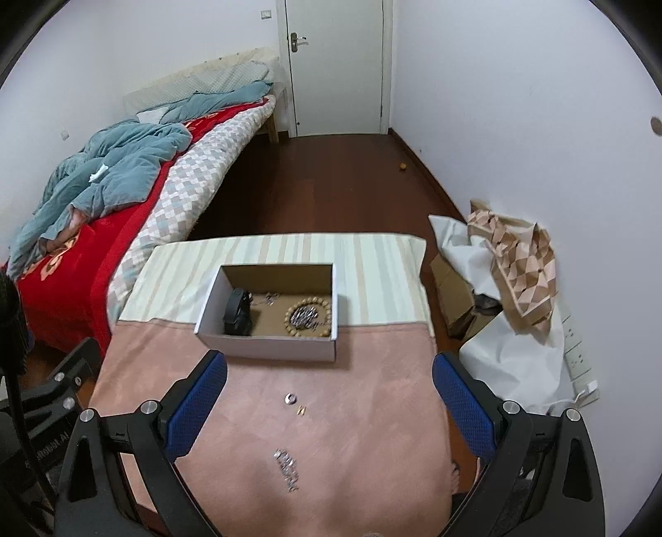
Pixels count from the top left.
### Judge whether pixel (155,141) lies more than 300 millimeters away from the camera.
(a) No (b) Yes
b

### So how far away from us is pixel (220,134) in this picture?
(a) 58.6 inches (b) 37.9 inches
b

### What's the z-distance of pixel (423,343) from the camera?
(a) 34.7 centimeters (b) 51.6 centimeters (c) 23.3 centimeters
a

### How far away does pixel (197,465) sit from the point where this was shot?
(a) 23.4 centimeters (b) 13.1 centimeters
a

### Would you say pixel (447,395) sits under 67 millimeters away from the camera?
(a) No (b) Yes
a

